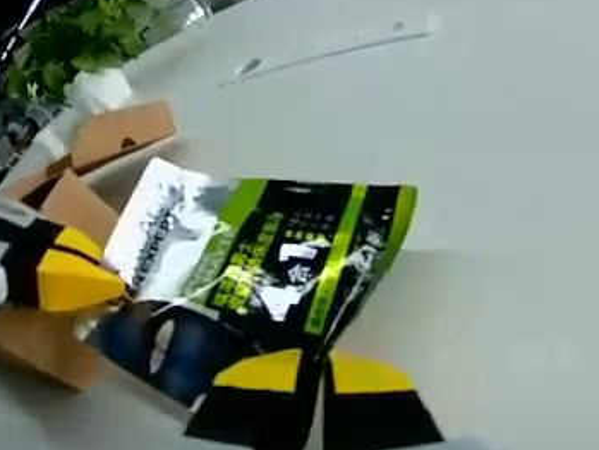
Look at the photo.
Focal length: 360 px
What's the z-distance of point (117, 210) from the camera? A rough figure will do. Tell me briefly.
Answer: Point (117, 210) appears at a camera distance of 0.37 meters.
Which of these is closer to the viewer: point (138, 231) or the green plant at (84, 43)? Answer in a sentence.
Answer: Comparing how far point (138, 231) and the green plant at (84, 43) are from the camera, the nearer is point (138, 231).
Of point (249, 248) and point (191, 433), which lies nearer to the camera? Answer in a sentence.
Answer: Of point (249, 248) and point (191, 433), the one in front from the camera's view is point (191, 433).
